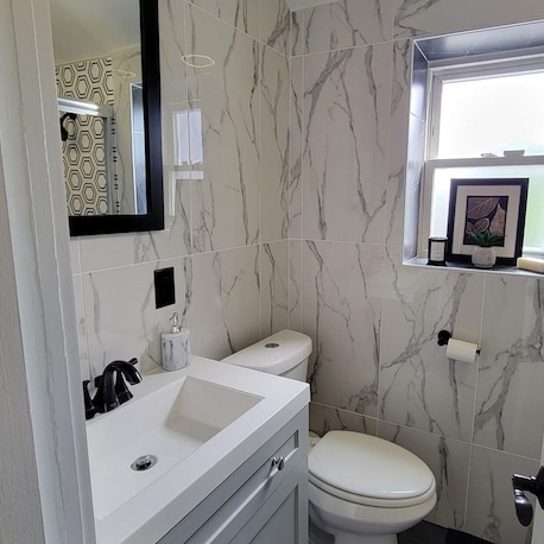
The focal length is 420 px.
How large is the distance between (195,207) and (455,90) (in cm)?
129

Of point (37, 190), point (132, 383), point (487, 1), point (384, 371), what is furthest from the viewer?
point (384, 371)

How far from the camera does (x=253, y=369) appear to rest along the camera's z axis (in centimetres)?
145

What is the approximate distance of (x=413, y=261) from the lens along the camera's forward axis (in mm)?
1800

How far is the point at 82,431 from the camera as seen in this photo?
19.8 inches

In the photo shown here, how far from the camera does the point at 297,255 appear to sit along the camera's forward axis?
200cm

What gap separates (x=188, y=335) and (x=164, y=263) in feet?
0.82

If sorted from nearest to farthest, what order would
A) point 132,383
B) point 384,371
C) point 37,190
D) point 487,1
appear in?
point 37,190 < point 132,383 < point 487,1 < point 384,371

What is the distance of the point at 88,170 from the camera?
116 centimetres

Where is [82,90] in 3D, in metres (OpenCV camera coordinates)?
(-0.49, -0.48, 1.14)

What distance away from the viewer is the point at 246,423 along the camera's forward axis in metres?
1.06

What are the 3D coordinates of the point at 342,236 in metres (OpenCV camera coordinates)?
(0.32, -0.16, 1.86)

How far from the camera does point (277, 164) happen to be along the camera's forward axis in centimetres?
188

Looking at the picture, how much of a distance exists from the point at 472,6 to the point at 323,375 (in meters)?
1.66

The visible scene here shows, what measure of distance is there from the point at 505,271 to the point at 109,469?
1494 mm

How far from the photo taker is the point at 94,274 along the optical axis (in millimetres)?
1197

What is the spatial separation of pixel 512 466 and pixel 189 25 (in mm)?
2023

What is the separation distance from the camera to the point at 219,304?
64.5 inches

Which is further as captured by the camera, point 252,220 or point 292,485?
point 252,220

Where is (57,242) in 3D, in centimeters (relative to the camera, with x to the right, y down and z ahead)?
(-22, -3, 45)

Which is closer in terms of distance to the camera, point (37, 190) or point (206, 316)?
point (37, 190)

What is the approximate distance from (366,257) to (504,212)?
604 mm
